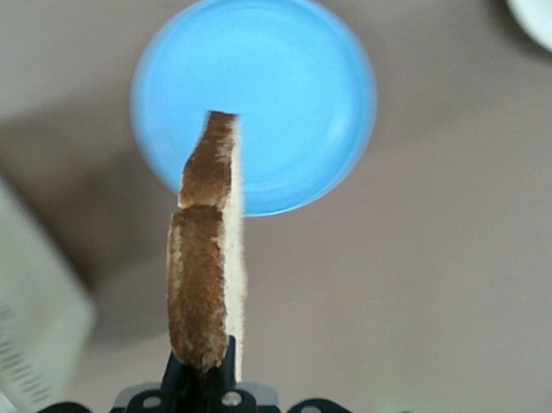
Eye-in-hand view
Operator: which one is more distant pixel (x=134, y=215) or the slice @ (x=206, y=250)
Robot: Pixel (x=134, y=215) is the farther one.
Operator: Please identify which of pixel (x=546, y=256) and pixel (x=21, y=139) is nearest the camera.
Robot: Pixel (x=21, y=139), by the look of it.
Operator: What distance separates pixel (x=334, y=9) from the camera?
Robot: Depth: 396 mm.
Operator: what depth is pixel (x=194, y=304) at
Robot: Depth: 130 mm.
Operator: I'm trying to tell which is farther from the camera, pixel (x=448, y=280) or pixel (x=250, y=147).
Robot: Pixel (x=448, y=280), it's more distant.
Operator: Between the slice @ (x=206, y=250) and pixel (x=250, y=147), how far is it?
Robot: About 308 mm.
